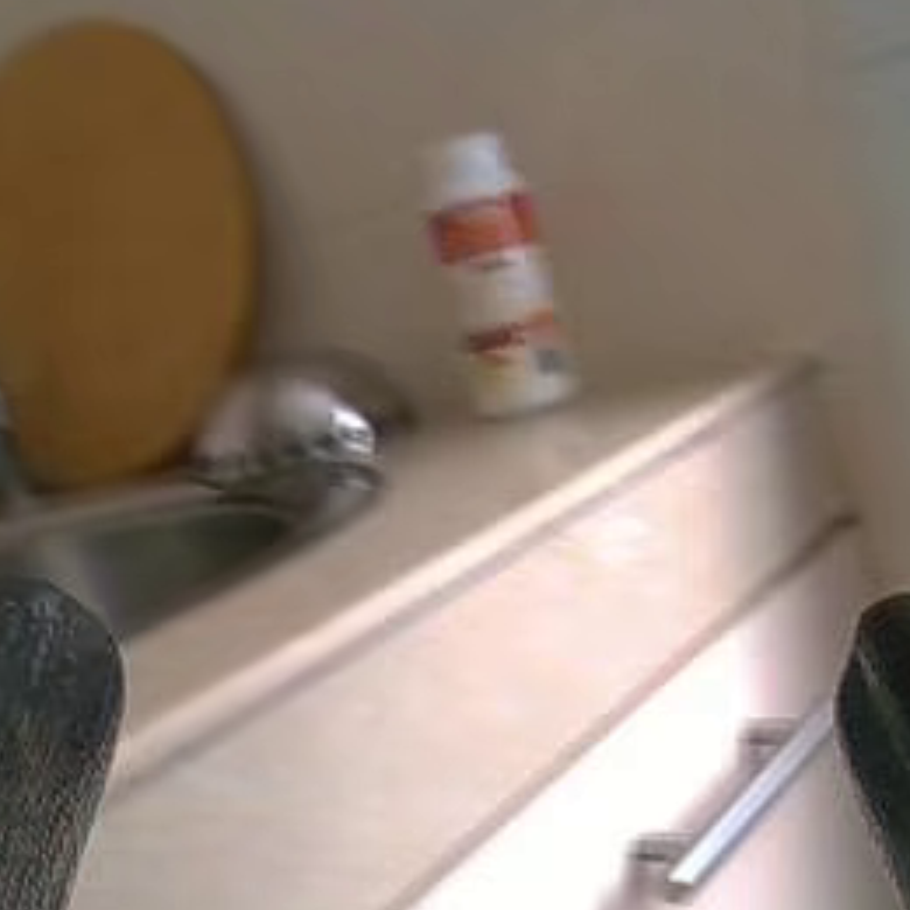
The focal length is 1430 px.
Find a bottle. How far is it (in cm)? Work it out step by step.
Pixel: (491, 253)
Endpoints: (454, 285), (545, 261)
Apparent size = sqrt((545 - 454)^2 + (285 - 261)^2) = 94 px
Actual size: about 4.6 cm
Depth = focal length * actual size / apparent size = 1430 * 4.6 / 94 = 70.0 cm
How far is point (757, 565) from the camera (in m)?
0.585
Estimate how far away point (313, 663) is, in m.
0.389
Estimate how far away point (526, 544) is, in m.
0.464
